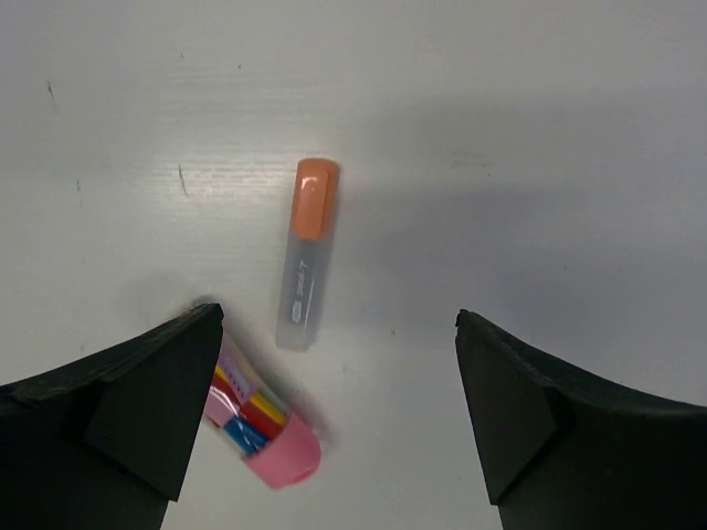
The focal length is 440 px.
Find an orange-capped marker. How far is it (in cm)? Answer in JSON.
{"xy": [317, 173], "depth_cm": 24.3}
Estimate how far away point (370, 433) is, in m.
0.297
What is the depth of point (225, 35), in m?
0.241
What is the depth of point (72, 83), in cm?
24.7
